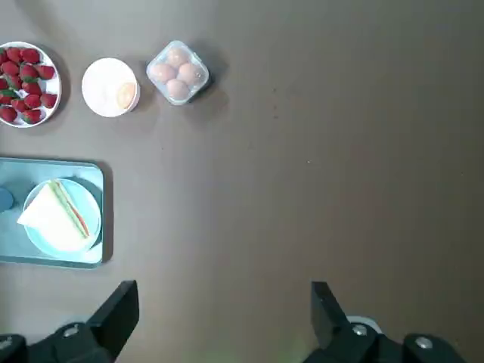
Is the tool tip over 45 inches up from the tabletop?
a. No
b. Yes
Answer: a.
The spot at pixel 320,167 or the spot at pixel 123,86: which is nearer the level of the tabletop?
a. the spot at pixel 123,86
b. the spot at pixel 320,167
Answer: b.
